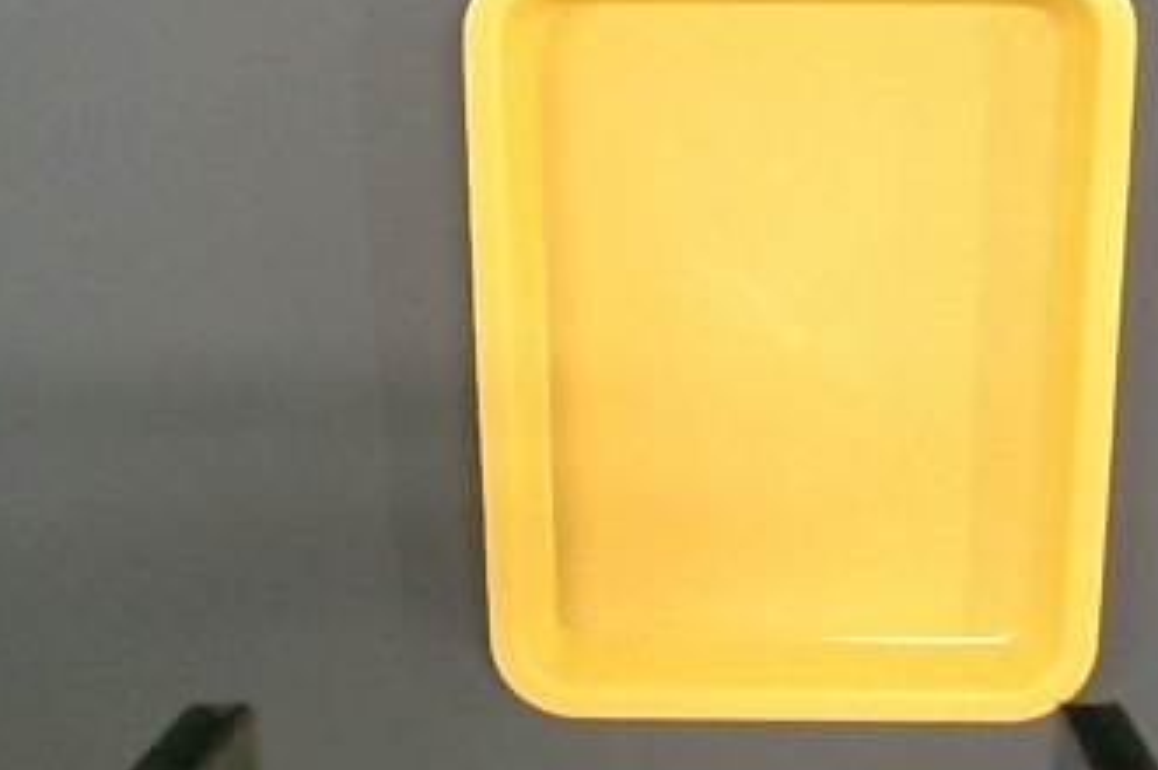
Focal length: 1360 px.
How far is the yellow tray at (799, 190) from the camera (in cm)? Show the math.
True size: about 26.3 cm
Edges: (478, 329), (1114, 335)
Size in the image = sqrt((1114 - 478)^2 + (335 - 329)^2) = 636 px
Distance from the camera = focal length * true size / size in the image = 1360 * 26.3 / 636 = 56.2 cm
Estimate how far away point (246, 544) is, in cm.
61.8
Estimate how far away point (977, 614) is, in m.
0.611
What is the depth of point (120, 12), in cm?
56.9
